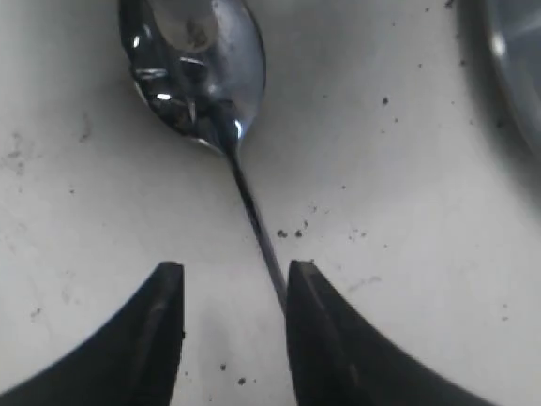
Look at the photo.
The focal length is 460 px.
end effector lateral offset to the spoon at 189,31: Left: 1.3 cm
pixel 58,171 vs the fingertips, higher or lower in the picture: Higher
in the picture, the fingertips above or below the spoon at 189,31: Below
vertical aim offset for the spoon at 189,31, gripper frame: Up: 6.3 cm
